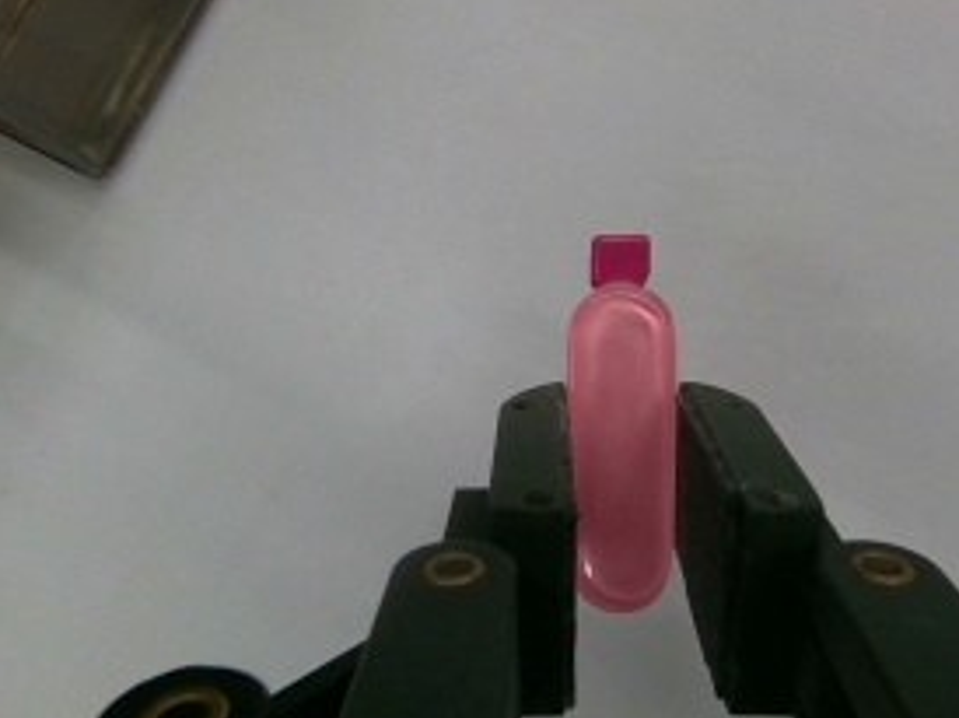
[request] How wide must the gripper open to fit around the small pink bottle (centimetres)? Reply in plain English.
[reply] The small pink bottle is approximately 1.3 cm in width.
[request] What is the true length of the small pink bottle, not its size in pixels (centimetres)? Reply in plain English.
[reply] Physically, the small pink bottle is about 4.8 cm in length.
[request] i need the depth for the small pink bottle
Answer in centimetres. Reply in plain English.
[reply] Relative to the camera, the small pink bottle sits at a depth of 9.3 cm.
